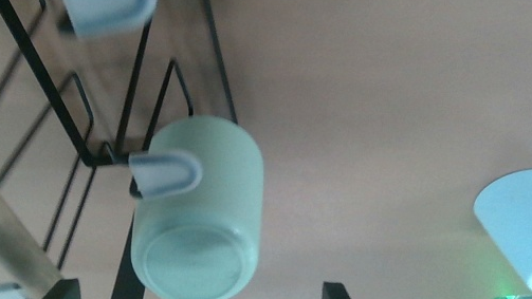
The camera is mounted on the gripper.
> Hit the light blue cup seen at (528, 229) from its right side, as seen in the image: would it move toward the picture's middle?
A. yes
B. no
A
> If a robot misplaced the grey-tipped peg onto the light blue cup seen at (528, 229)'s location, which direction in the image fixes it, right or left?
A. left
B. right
A
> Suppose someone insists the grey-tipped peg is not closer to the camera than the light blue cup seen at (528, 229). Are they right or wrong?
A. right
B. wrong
B
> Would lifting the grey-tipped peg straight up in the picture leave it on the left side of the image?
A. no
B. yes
B
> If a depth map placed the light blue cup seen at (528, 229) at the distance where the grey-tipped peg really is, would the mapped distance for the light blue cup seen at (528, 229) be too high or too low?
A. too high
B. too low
B
